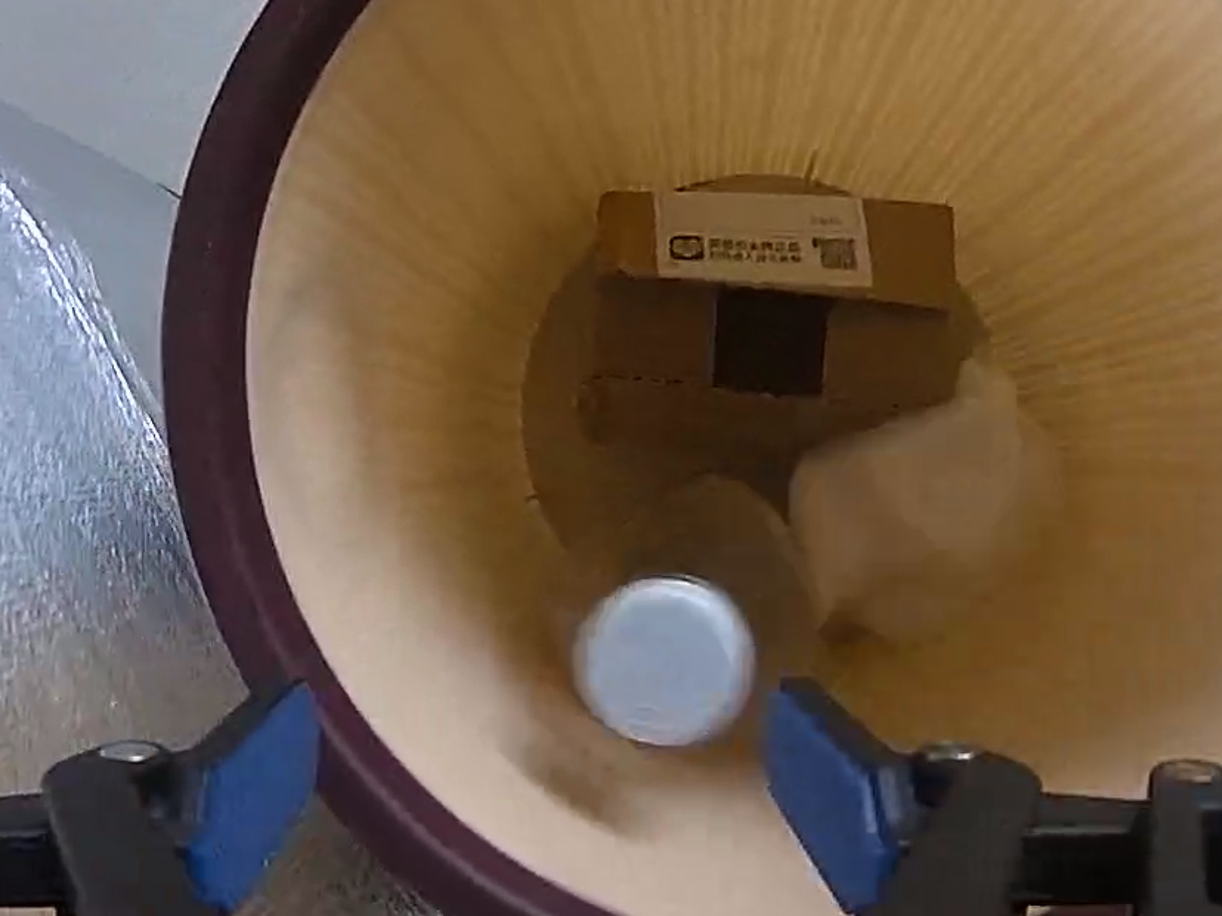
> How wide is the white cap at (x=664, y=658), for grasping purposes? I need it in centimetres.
Around 4.0 centimetres across.
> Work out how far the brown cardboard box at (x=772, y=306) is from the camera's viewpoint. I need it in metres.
0.388 metres from the camera.
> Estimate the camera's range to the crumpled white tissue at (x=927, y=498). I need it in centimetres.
Maybe 35.5 centimetres.
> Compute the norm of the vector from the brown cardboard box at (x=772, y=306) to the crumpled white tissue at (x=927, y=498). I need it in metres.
Straight line: 0.088 metres.
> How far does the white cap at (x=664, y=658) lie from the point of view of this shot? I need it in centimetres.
Depth: 23.5 centimetres.
